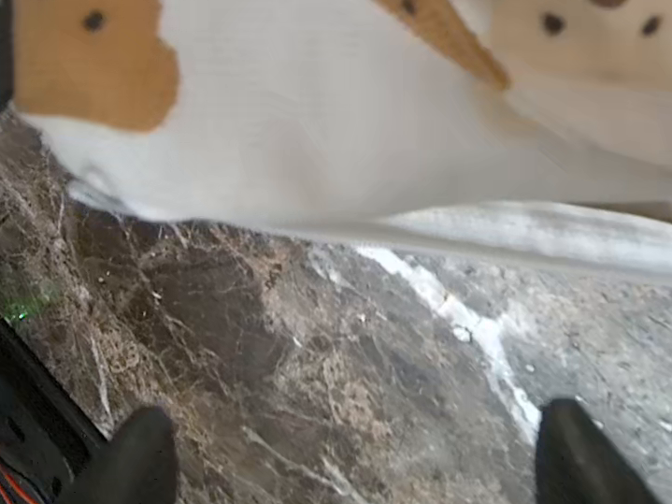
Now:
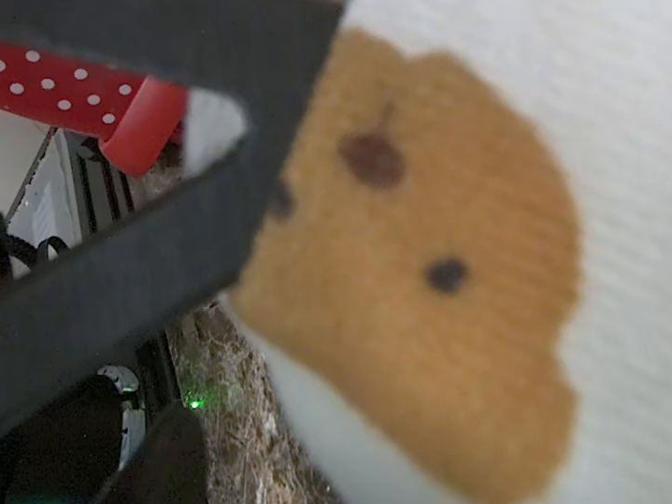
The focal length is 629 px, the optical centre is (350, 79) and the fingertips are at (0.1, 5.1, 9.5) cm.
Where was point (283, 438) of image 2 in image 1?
[97, 294]
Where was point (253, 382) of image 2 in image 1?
[57, 269]
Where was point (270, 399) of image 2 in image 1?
[76, 275]
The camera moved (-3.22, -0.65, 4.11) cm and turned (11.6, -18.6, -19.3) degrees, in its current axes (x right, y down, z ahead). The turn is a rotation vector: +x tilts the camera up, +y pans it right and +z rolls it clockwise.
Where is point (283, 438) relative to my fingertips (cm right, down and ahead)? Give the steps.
Same point in image 1: (97, 294)
Lens distortion: small, but non-square pixels can throw off triangulation
Depth ≈ 25.5 cm
Right of the camera ≈ -2.7 cm
Down from the camera ≈ 13.6 cm
From the fingertips = (right, down, depth) − fingertips = (-2.7, 13.6, 25.5) − (0.1, 5.1, 9.5) = (-2.8, 8.5, 16.0) cm
Would the fingertips close on that exact spot? no
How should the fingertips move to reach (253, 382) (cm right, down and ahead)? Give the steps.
Same point in image 1: (57, 269)
Lens distortion: small, but non-square pixels can throw off triangulation
Depth ≈ 27.8 cm
Right of the camera ≈ -4.3 cm
Down from the camera ≈ 12.5 cm
From the fingertips = (right, down, depth) − fingertips = (-4.3, 12.5, 27.8) − (0.1, 5.1, 9.5) = (-4.4, 7.4, 18.3) cm
Would the fingertips close on that exact spot? no
